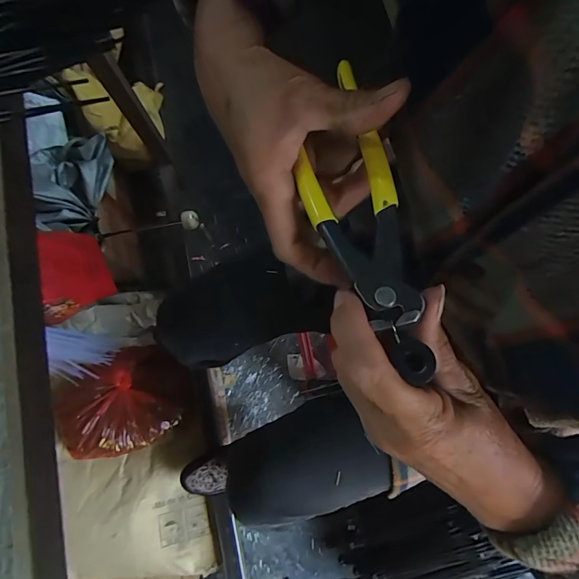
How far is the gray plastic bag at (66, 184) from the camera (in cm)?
86.2
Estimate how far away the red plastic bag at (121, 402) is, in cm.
89.1
